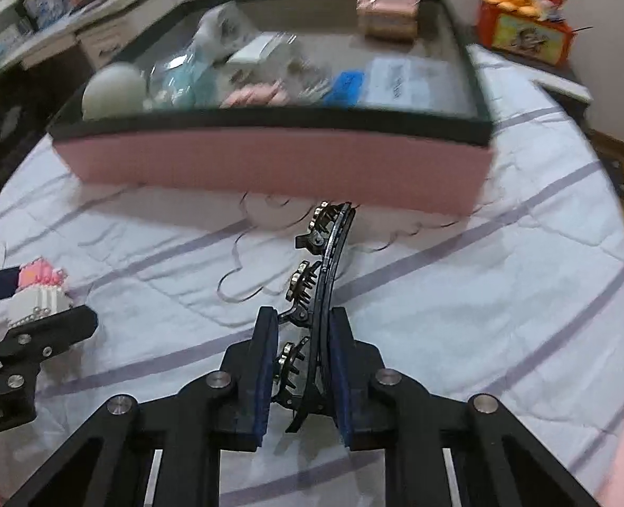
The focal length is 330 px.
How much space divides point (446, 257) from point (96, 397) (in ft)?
0.604

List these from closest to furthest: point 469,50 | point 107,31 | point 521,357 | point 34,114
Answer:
1. point 521,357
2. point 469,50
3. point 107,31
4. point 34,114

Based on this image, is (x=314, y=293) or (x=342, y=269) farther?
(x=342, y=269)

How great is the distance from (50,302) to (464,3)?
138.0 centimetres

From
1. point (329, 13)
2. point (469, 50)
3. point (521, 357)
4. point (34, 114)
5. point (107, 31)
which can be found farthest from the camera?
point (34, 114)

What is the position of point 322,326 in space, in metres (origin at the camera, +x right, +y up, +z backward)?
(0.004, -0.025, -0.110)

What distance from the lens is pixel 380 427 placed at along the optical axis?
6.5 cm

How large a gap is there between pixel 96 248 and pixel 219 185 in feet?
0.295

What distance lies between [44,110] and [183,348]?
6.414 ft

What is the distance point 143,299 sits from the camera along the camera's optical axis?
15.1 centimetres

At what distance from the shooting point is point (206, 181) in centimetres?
17.6

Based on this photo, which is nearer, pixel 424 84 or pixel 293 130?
pixel 293 130

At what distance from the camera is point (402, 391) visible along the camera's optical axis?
2.82 inches

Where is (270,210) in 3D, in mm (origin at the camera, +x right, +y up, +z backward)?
(-22, 22, -169)

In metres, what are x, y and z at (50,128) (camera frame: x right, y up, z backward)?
(-0.185, 0.087, -0.163)

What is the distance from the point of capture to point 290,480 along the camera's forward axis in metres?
0.103

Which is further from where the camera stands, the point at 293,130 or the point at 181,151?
the point at 181,151

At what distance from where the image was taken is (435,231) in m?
0.151

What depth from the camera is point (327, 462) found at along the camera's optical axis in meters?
0.106

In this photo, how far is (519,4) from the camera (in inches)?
24.62

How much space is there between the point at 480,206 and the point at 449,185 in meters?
0.031

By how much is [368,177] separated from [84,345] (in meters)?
0.172

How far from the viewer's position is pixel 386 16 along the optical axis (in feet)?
0.726
